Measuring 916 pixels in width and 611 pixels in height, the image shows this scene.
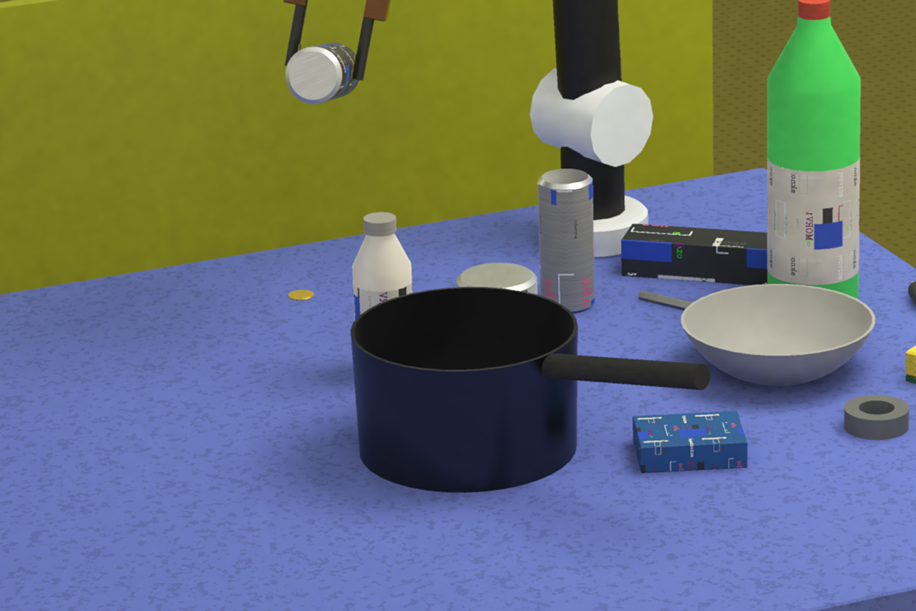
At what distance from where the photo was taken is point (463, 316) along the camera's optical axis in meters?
3.21

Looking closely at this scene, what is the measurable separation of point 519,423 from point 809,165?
46.8 cm

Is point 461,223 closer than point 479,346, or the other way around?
point 479,346

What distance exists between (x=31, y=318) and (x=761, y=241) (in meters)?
0.72

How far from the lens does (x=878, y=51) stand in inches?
273.20

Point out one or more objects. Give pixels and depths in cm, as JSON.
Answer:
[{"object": "coin", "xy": [300, 295], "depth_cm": 351.1}, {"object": "box", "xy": [689, 441], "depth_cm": 308.7}]

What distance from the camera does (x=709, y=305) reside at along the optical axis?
3.34m

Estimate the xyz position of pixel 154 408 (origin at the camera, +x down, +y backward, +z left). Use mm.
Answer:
(95, -3259, 279)

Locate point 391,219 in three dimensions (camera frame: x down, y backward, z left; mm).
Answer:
(-79, -3260, 62)

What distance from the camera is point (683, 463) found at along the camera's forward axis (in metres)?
3.09

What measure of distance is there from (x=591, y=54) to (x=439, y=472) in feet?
2.06

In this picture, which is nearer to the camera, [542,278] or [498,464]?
[498,464]

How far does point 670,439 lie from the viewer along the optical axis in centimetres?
309.3

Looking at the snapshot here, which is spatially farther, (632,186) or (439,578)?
(632,186)

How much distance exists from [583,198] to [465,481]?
1.458 ft

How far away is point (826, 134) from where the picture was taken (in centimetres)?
333.2

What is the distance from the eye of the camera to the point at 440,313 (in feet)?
10.52

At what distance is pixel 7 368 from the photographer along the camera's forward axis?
3.36 meters
